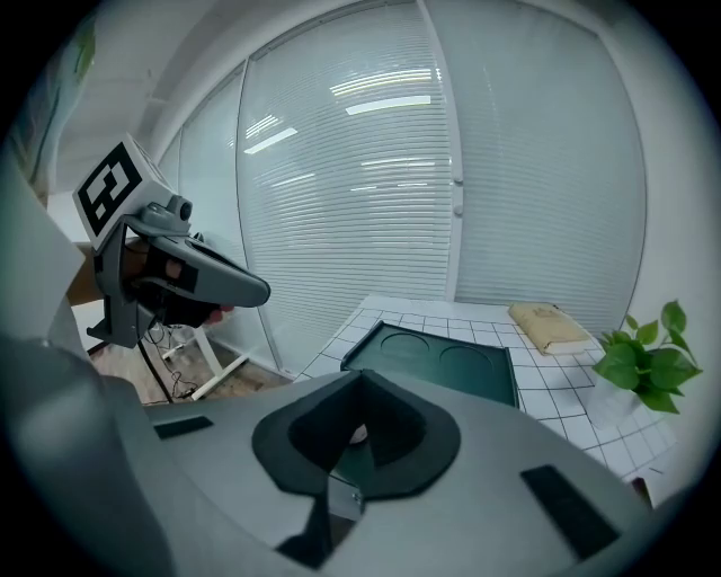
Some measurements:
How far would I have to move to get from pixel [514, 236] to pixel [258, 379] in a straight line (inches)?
70.0

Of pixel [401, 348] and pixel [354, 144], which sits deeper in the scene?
pixel [354, 144]

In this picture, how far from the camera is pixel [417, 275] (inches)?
25.5

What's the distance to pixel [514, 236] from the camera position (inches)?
18.9

